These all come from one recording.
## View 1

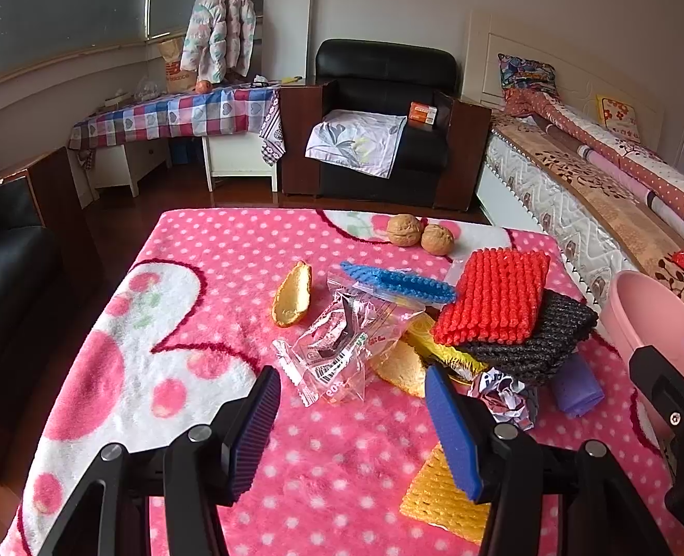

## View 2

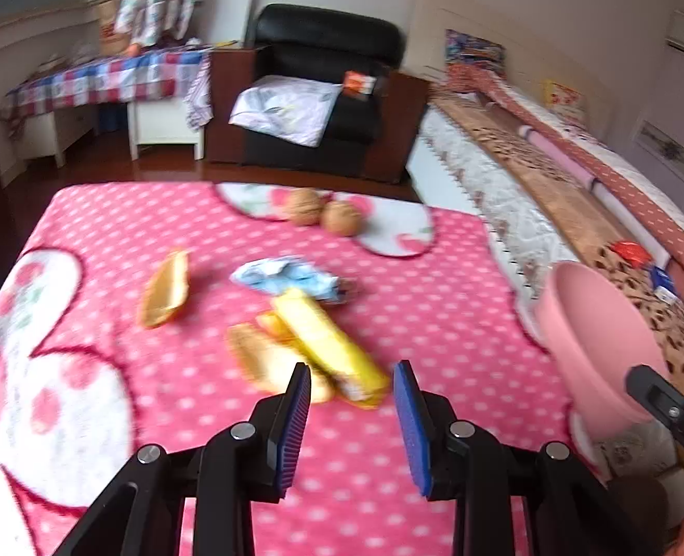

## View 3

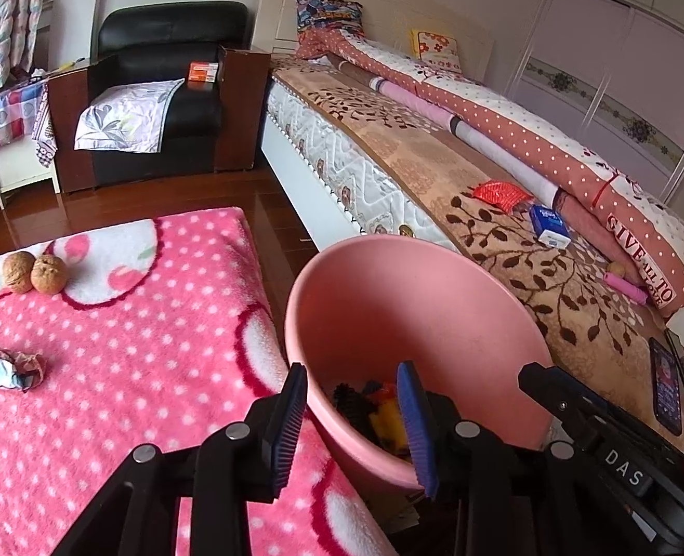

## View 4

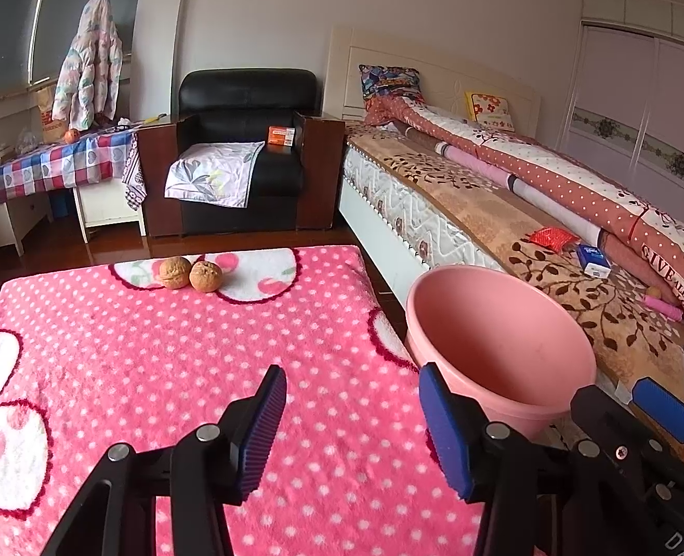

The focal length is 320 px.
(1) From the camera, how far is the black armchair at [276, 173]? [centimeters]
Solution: 131.6 centimeters
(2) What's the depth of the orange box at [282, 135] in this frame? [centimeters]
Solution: 154.0 centimeters
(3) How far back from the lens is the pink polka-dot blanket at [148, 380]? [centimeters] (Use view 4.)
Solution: 22.8 centimeters
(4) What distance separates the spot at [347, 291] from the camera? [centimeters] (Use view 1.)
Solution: 22.0 centimeters
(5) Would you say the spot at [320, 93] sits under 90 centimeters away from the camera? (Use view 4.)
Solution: No
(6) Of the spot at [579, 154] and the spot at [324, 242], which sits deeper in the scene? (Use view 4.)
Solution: The spot at [579, 154]
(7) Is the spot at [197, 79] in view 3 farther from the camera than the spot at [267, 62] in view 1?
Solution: No
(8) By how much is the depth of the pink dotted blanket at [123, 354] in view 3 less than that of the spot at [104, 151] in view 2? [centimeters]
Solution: 111.8 centimeters
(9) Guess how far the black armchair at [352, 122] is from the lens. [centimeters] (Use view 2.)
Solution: 121.6 centimeters
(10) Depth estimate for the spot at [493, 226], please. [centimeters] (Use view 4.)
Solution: 59.9 centimeters
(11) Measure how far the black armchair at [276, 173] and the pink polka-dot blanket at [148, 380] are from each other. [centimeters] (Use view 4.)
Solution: 122.0 centimeters
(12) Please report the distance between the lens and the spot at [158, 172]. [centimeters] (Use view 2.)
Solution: 122.9 centimeters
